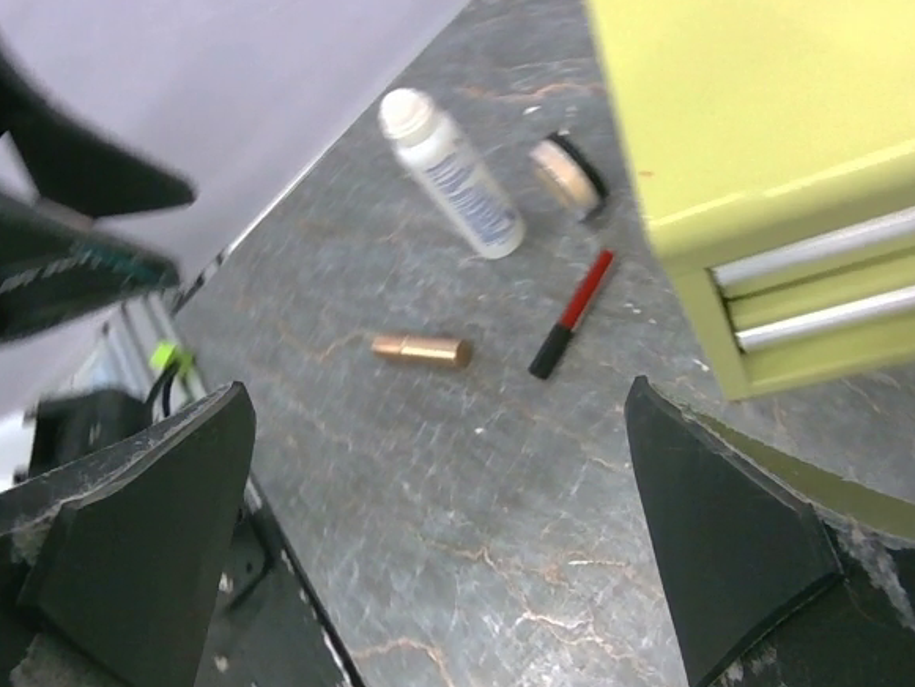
What would you say the width of the white bottle cap is?
Answer:
34 millimeters
